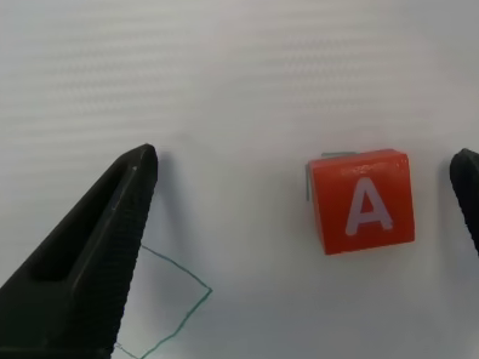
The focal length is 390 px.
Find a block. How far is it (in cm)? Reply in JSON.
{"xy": [363, 192], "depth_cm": 12.2}
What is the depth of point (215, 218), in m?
0.138
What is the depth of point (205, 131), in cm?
13.2
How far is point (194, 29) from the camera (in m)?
0.126
